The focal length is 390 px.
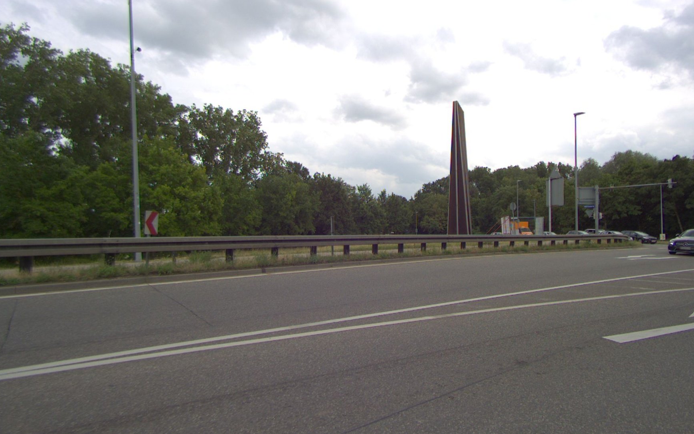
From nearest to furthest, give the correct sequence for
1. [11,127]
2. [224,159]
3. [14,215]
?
[14,215] → [11,127] → [224,159]

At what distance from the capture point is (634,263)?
1434 centimetres

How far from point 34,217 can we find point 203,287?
37917 millimetres

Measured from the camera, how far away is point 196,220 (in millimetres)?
49233

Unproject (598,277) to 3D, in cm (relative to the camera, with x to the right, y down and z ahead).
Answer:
(663, 153, 1020)

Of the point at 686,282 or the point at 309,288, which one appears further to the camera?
the point at 686,282

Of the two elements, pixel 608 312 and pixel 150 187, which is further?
pixel 150 187

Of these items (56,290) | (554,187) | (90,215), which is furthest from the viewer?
(90,215)

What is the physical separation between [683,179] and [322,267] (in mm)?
71409

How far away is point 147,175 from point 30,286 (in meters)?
46.2

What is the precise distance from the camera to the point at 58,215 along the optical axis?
36693mm

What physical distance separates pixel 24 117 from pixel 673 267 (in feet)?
238

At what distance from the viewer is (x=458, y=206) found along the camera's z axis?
117ft

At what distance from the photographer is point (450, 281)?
8856mm

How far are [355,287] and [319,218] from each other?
69106mm

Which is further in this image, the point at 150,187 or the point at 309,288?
the point at 150,187

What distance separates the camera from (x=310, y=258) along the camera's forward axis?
1096cm

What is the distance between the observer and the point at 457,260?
13.7m

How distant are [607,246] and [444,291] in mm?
21290

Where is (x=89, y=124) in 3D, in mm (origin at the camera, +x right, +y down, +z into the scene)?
(-41079, -14204, 63852)

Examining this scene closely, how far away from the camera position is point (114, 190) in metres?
46.1

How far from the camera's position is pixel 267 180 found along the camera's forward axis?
70166 millimetres

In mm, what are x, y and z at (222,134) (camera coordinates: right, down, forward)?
(-25293, -16055, 80426)
